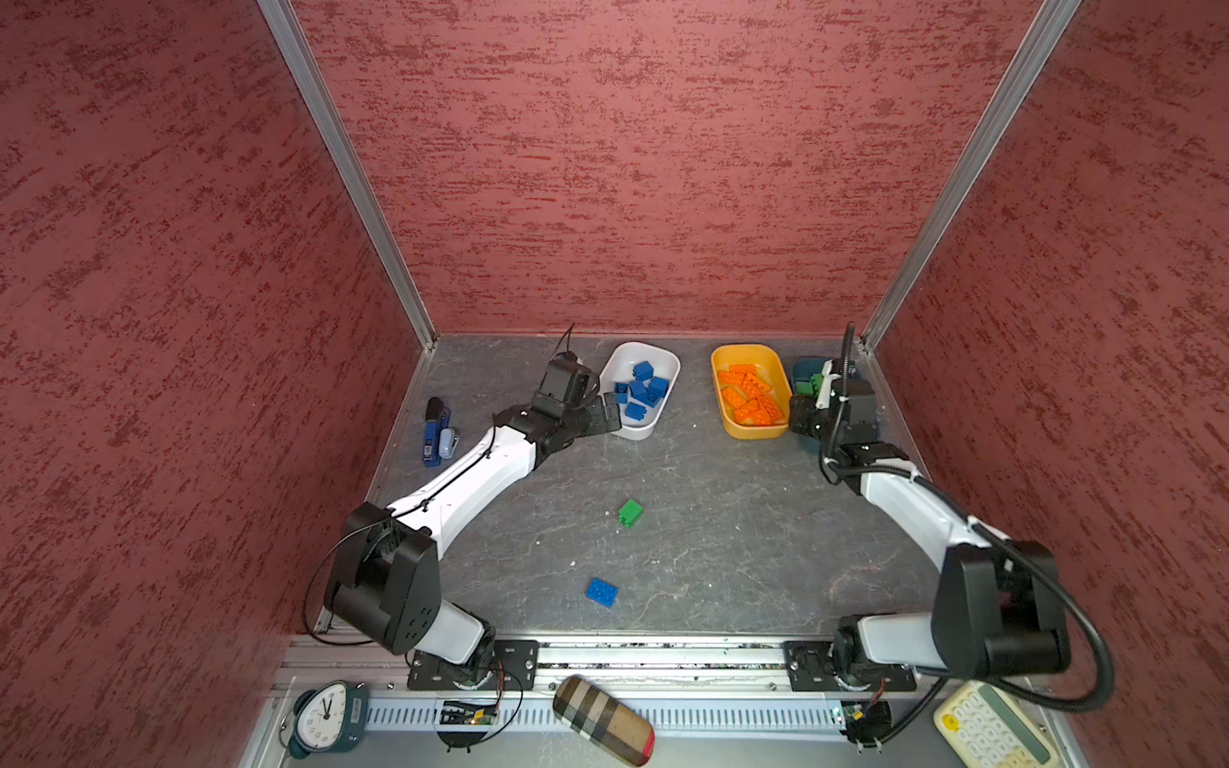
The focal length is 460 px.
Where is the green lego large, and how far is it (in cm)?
(630, 511), 89.8 cm
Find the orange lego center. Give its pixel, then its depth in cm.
(730, 393), 109.9 cm
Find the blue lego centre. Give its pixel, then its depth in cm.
(657, 387), 109.6 cm
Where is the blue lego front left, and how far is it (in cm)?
(601, 591), 81.1 cm
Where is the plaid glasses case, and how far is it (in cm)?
(577, 703), 69.3 cm
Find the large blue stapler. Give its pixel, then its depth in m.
(438, 416), 1.048 m
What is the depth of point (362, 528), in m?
0.42
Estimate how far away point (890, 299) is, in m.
1.15
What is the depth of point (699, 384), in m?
1.14
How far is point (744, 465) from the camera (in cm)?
99.9
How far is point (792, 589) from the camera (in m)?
0.84
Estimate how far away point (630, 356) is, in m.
1.13
